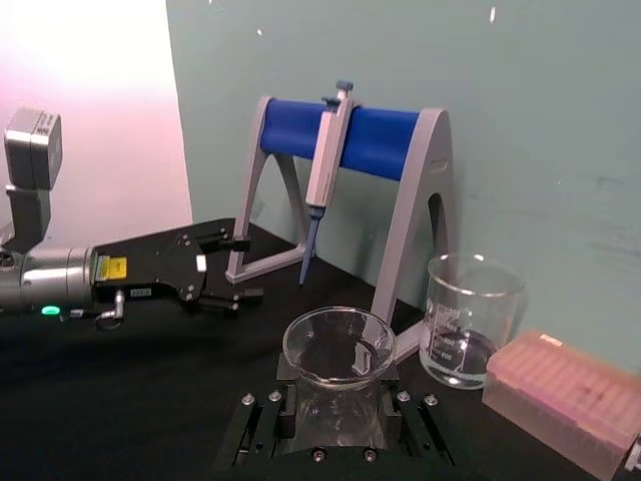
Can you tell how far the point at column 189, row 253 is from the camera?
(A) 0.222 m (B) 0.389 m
B
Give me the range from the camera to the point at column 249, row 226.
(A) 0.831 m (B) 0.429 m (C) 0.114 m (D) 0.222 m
A
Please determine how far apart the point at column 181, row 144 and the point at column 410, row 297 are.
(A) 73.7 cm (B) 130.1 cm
A
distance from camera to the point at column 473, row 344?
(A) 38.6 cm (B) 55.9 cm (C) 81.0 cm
A
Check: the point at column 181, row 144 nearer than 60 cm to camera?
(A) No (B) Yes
A
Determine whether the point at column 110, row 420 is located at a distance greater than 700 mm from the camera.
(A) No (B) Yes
A
